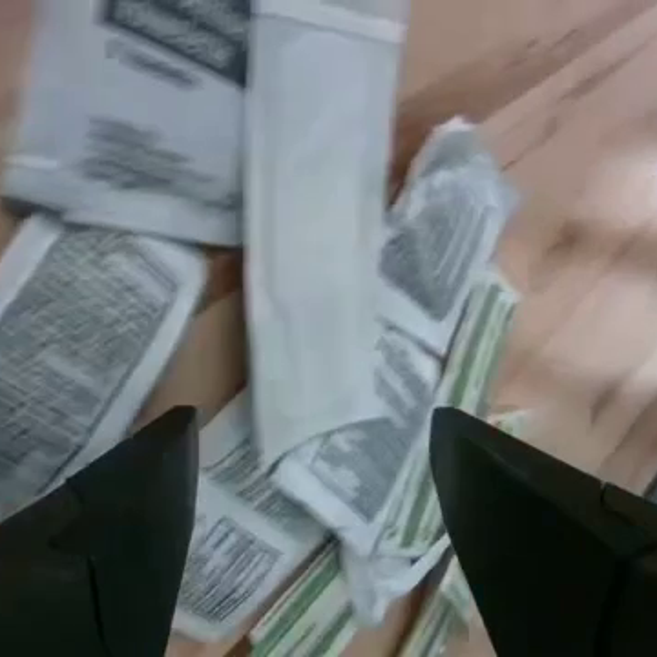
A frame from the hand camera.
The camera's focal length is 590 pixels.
1. Left or right: where is the small flat paper packets @ (x=48, y=367) relative to the jaws?
[1] right [2] left
2
2. According to the camera on the gripper, do we move up or down to point at the small flat paper packets @ (x=48, y=367)?
[1] down [2] up
2
